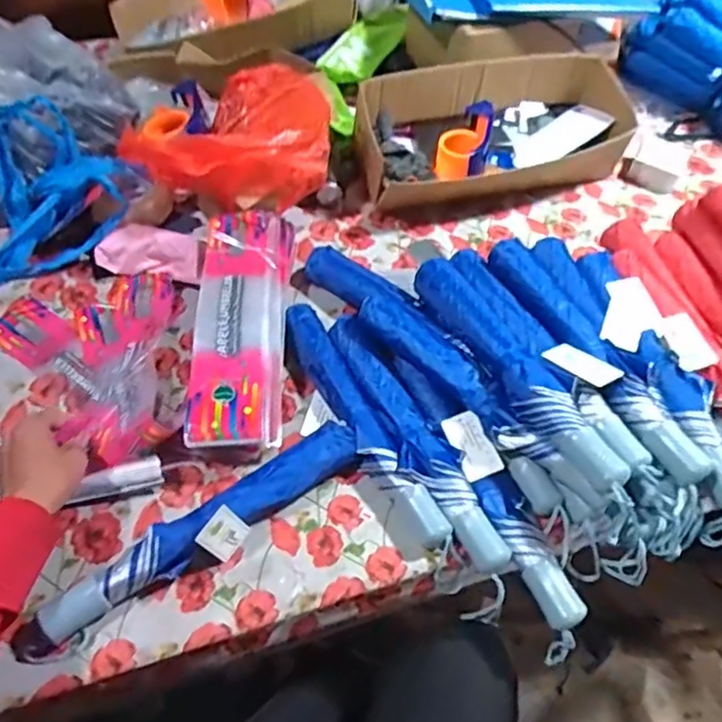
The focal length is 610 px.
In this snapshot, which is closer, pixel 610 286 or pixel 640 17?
pixel 610 286

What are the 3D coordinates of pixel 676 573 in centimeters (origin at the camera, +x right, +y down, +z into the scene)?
(67.8, 45.8, 131.9)

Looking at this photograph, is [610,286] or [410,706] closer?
[410,706]

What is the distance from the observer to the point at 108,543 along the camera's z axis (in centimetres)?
60.4

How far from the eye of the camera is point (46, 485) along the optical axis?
56.2cm

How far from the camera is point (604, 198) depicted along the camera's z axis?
3.232 ft

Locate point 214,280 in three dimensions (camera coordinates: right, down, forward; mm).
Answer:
(-178, -97, 730)

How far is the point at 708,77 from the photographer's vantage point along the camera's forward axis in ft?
3.49

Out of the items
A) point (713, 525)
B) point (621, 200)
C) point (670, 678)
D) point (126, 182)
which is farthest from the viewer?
point (670, 678)

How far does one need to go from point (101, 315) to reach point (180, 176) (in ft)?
0.79

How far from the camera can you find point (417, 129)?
0.99m

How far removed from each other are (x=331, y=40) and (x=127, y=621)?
39.79 inches

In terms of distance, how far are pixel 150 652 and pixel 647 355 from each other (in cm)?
60.0

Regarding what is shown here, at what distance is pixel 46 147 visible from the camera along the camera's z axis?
2.679 feet

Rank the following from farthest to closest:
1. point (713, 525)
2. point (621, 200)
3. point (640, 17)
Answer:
point (640, 17), point (621, 200), point (713, 525)

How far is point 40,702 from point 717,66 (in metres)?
1.30

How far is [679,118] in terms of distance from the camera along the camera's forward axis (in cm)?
112.7

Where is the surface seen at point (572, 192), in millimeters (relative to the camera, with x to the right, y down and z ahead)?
(339, -271, 991)

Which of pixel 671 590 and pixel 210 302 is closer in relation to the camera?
pixel 210 302

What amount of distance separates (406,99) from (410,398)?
53.0cm

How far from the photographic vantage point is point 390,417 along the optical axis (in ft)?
2.20

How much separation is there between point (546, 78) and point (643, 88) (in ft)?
0.83

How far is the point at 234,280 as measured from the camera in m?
0.73
